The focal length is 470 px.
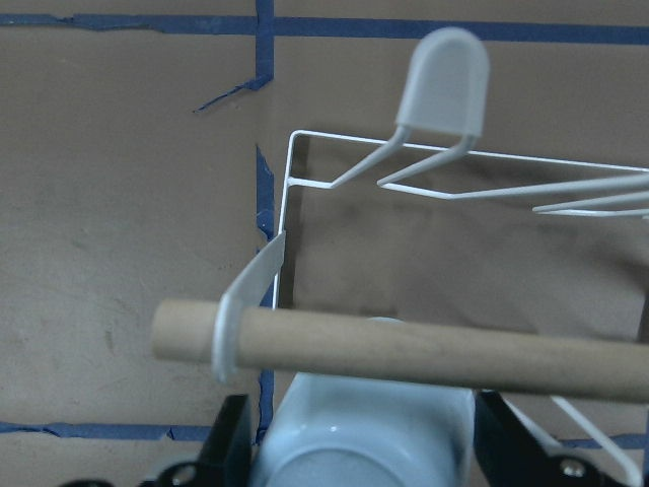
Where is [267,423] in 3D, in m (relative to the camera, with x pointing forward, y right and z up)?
(0.285, -0.038, -0.111)

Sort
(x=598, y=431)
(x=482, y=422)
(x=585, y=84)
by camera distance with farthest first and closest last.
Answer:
(x=598, y=431) → (x=585, y=84) → (x=482, y=422)

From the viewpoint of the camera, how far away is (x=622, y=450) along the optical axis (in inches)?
11.28

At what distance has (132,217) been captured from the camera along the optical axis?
271 mm

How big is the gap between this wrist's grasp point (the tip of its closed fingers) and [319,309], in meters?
0.119

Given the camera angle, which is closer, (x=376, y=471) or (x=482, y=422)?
(x=376, y=471)

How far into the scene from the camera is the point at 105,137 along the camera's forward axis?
266 millimetres

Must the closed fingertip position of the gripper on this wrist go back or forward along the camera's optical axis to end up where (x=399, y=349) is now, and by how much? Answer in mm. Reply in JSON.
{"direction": "back", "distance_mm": 60}

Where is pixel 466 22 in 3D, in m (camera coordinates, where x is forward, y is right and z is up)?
(0.259, 0.076, 0.121)

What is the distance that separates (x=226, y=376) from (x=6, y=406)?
26.3 cm

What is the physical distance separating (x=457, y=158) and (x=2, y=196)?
0.263m

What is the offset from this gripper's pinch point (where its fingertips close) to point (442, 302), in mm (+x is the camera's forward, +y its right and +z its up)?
(116, 55, 23)

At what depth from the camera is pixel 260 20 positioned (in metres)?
0.259

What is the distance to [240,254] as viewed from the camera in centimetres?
27.3

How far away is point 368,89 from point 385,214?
0.071m

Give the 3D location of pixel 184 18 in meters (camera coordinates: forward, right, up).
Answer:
(0.259, -0.081, 0.123)

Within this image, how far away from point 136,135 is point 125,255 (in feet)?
0.228

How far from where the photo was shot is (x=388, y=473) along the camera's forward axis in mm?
117

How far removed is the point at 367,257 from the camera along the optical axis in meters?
0.272

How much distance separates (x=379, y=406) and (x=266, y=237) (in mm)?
161

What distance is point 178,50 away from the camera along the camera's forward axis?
0.261 metres

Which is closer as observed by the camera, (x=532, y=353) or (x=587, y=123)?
(x=532, y=353)

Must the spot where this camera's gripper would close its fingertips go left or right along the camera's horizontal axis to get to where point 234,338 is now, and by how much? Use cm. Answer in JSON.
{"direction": "left", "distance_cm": 3.1}

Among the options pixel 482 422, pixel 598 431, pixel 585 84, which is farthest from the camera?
pixel 598 431

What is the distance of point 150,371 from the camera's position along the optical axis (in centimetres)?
28.2

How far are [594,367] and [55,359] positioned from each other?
0.290 meters
